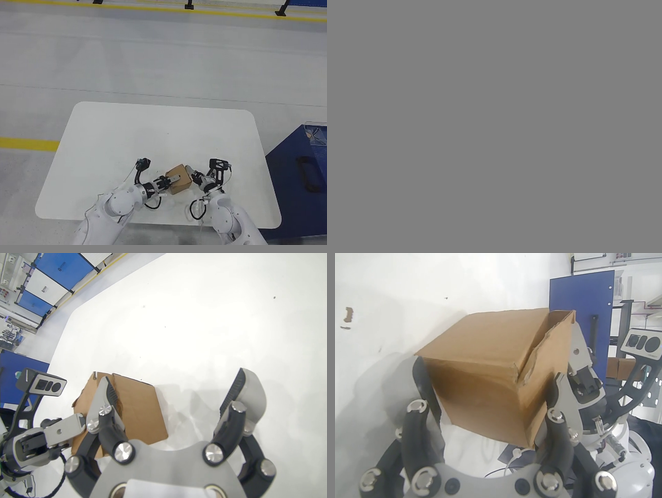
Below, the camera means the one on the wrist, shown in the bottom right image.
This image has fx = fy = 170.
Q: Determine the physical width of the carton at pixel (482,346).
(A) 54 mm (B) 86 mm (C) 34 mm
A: B
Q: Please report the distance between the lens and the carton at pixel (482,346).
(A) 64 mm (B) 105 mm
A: B
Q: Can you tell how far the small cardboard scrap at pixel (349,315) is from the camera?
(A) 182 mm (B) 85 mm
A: B
